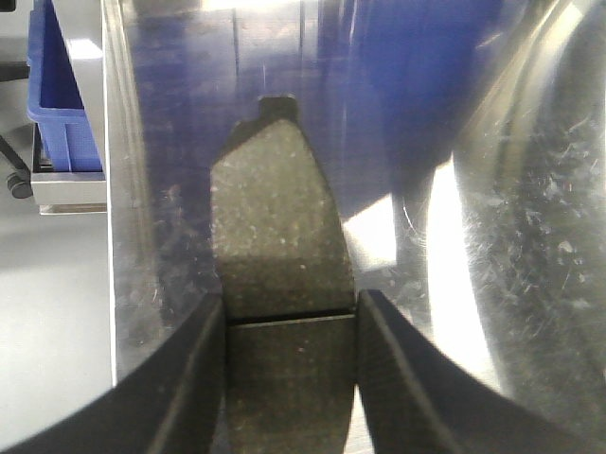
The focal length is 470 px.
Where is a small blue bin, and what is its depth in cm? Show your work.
Position in the image: (55, 108)
Edge pixels: (29, 24), (75, 171)
Size in pixels = sqrt((75 - 29)**2 + (171 - 24)**2) = 154 px
Actual size ~ 29.0 cm
Depth = focal length * actual size / size in pixels = 470 * 29.0 / 154 = 88.5 cm
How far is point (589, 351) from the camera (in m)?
0.32
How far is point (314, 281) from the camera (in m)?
0.12
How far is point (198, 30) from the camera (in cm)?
42.6
